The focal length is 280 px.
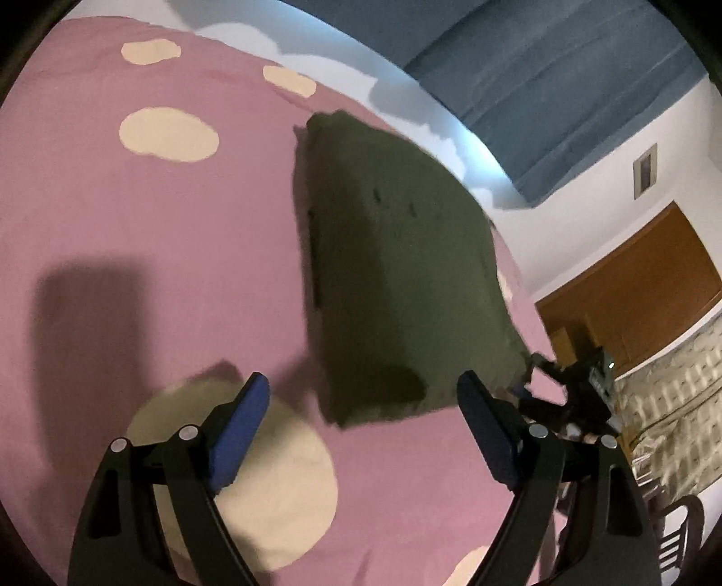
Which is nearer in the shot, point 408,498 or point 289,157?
point 408,498

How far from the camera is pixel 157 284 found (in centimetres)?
11.8

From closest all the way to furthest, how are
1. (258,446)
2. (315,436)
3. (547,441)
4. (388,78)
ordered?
(547,441), (258,446), (315,436), (388,78)

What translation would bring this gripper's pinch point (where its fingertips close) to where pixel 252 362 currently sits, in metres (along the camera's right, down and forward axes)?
(-0.060, -0.002, 0.007)

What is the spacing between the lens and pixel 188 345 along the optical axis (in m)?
0.12

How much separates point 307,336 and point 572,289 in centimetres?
221.1

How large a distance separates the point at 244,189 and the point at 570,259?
2.11m

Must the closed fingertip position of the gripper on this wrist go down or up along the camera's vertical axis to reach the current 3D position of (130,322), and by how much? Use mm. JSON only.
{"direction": "up", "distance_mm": 24}

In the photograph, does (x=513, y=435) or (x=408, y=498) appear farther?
(x=408, y=498)

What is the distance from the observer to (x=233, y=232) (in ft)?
0.54

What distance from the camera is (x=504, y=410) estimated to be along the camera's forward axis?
83 millimetres

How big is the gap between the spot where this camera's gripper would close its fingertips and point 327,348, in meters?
0.04

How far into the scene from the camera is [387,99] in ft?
2.05

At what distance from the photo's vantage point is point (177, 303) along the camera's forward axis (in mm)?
122

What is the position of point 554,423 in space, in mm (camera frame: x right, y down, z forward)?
(229, 148, 248)

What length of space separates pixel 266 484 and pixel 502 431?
0.11 m

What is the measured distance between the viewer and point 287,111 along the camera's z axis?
0.29 meters

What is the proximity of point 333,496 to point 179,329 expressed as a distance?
12.3 centimetres

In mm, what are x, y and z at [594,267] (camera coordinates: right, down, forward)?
(1788, -259, 1574)

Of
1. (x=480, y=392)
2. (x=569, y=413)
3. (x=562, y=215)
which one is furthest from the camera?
(x=562, y=215)

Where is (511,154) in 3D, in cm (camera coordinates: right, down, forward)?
(48.2, -48.0, 71.6)

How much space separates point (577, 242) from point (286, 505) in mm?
2008

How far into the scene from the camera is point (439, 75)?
1.605ft

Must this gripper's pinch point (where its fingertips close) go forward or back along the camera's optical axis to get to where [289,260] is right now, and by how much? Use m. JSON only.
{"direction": "forward", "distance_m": 0.056}

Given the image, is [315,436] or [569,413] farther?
[569,413]

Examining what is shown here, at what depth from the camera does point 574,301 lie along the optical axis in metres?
1.61

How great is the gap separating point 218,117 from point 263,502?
1.048 feet
